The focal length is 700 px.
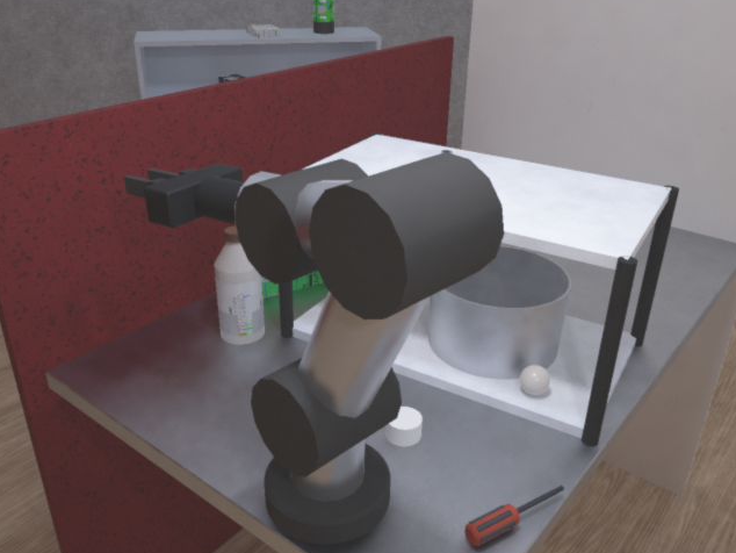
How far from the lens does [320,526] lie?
0.721 meters

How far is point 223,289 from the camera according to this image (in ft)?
3.395

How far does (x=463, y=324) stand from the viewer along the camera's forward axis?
95.8cm

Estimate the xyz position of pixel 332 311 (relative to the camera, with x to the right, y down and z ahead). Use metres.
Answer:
(-0.031, 0.031, 0.607)

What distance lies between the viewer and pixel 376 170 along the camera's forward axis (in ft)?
3.358

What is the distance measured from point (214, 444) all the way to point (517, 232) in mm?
453

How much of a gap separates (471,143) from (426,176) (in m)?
1.258

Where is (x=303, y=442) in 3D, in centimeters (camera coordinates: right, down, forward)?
(-6.2, 16.0, 67.8)

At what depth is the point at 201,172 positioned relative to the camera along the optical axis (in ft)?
2.764

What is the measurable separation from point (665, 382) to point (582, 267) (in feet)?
1.681

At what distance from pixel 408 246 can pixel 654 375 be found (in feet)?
2.213

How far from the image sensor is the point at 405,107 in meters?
1.626

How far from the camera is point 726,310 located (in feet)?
4.927

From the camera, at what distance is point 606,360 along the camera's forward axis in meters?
0.821

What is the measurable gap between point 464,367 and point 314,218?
1.644 ft

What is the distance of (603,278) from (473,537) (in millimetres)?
701

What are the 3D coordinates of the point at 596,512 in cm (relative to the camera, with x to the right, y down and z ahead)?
(54.6, 56.6, 167.8)

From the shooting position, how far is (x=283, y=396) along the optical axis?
2.222 ft
